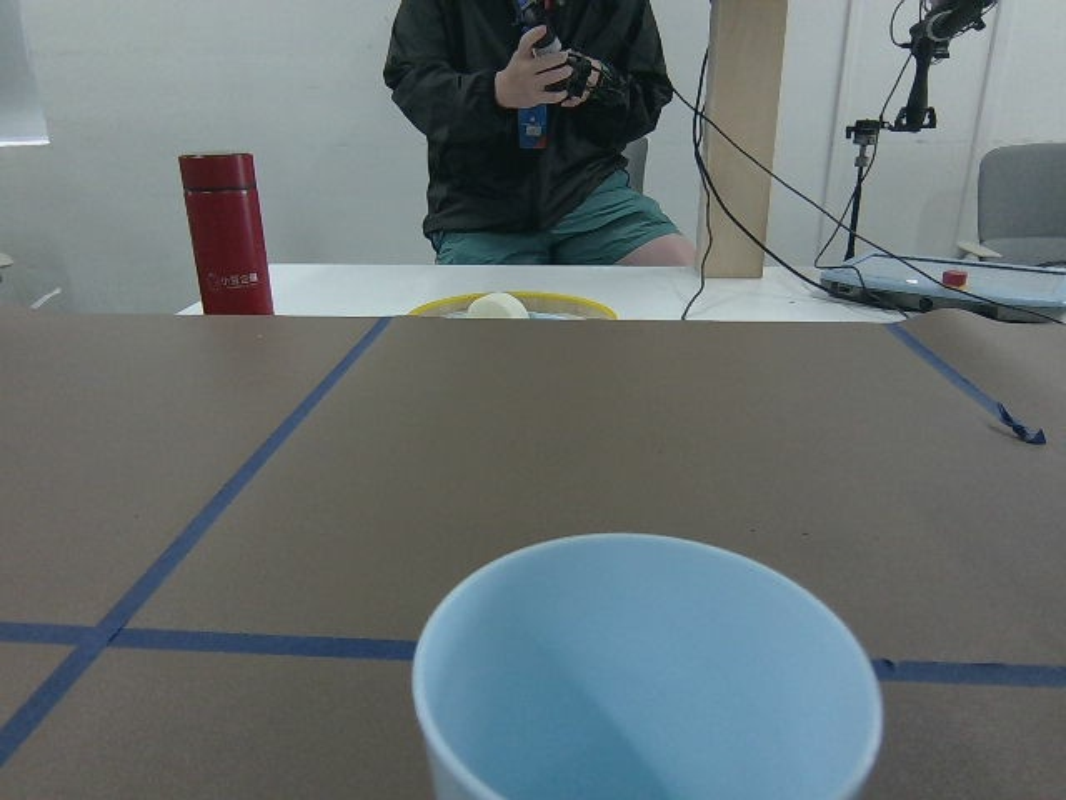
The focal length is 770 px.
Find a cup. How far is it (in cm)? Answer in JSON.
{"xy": [602, 665], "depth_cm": 16.9}
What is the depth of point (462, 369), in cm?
51.7
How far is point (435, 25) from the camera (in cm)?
146.1
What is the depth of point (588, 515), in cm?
34.1
